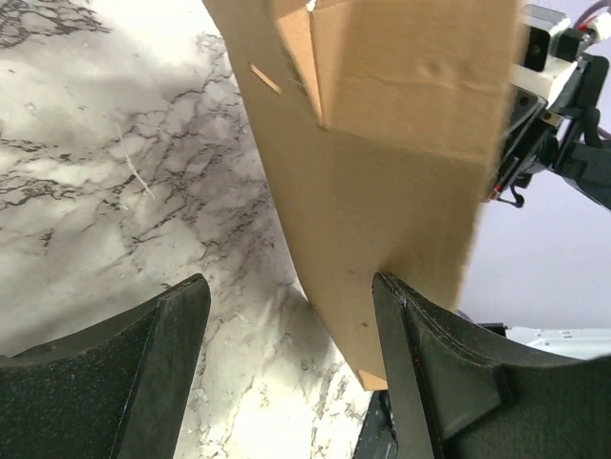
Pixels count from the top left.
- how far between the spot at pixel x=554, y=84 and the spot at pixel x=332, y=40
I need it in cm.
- 30.6 cm
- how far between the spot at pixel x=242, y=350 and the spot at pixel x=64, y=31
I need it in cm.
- 19.5 cm
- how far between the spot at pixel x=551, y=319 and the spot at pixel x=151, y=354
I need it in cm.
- 84.9 cm
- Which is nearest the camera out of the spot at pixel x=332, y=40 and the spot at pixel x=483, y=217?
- the spot at pixel x=332, y=40
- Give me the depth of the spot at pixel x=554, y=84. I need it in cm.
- 31.7 cm
